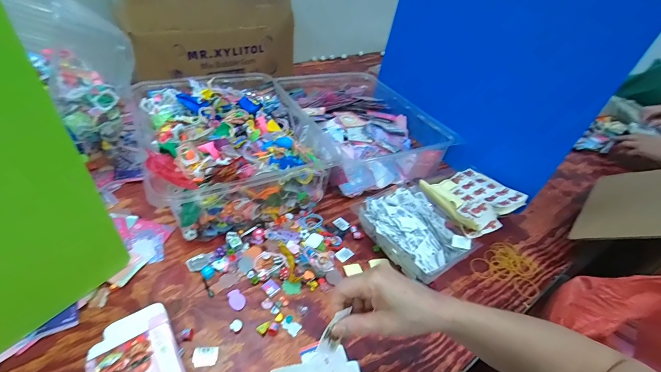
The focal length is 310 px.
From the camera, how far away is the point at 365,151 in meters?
0.782

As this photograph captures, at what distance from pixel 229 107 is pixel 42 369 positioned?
1.706ft

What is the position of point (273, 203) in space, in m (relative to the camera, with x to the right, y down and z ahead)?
(-0.113, 0.035, 0.611)

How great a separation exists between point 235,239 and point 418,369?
1.194 ft

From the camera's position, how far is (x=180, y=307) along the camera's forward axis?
478 mm

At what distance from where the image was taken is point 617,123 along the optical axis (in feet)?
3.813

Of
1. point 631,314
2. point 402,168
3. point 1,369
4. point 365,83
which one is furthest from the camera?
point 365,83

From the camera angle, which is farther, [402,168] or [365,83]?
[365,83]

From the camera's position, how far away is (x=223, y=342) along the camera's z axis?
44.8 cm

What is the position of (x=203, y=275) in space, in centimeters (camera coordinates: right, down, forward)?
(-21.4, 15.1, 51.5)

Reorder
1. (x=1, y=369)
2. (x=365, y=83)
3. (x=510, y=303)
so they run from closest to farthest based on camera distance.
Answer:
(x=1, y=369) < (x=510, y=303) < (x=365, y=83)

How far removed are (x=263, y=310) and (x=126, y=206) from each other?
36.8 cm

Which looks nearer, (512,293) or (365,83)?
(512,293)

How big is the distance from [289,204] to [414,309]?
1.231ft

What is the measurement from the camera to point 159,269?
0.523 meters

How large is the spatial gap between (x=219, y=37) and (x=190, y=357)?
0.840 meters

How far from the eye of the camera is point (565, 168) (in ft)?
2.992

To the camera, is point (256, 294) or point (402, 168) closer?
point (256, 294)

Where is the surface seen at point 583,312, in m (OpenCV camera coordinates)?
(0.389, 0.195, 0.471)

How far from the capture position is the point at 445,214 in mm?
622

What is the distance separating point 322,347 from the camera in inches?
13.14

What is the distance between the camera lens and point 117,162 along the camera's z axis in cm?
70.1

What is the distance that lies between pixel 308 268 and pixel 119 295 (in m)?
0.300
